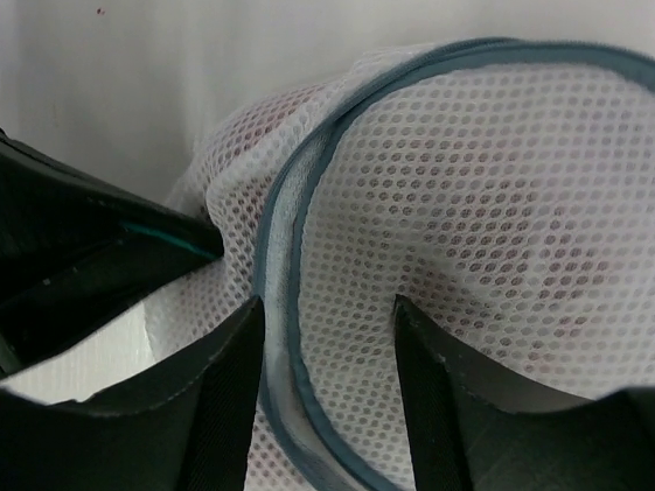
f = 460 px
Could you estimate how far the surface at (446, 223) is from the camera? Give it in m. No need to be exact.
About 0.14m from the camera.
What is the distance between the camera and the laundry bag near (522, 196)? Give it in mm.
Estimated at 139mm.
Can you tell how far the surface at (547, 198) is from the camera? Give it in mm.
Roughly 139mm.
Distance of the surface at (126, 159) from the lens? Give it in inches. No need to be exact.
Around 8in.
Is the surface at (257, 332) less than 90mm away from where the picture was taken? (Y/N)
N
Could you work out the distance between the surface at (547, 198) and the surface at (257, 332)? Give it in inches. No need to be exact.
approx 4in
